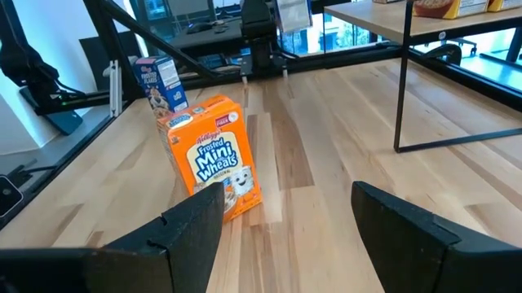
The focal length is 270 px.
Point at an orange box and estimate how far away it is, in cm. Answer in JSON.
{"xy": [201, 130], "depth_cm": 23.9}
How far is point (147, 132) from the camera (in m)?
0.53
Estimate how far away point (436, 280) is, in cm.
6.0
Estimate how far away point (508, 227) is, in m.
0.24
